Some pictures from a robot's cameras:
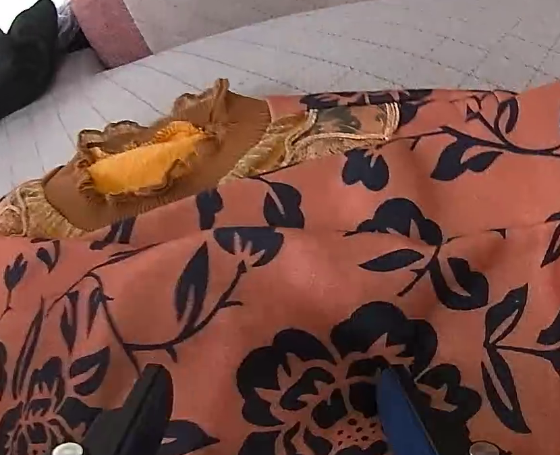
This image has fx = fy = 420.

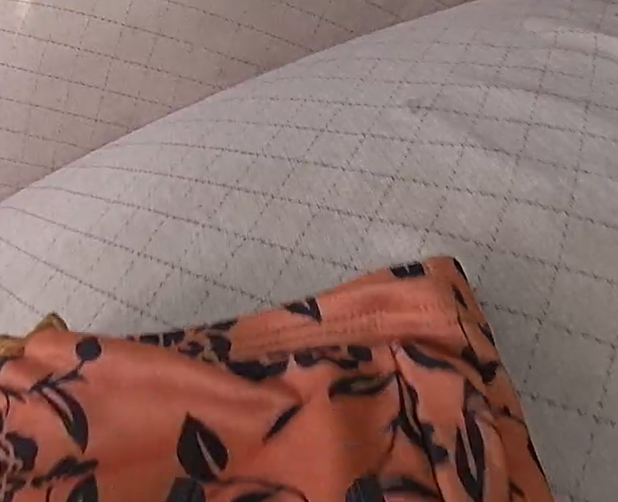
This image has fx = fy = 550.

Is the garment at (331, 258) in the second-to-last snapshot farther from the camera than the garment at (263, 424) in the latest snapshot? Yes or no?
No
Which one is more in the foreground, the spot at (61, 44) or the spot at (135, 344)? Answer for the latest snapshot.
The spot at (135, 344)
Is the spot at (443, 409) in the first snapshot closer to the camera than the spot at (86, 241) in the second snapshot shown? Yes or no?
Yes
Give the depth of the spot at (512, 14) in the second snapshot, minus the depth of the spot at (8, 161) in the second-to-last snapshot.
7.9 centimetres
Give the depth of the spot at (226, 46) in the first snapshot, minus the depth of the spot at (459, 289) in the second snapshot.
13.0 centimetres
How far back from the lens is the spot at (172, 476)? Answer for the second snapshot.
~17.2 centimetres
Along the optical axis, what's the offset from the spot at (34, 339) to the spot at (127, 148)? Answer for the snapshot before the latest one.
~8.6 centimetres
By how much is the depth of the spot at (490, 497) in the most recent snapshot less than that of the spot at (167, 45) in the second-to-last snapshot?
28.6 centimetres
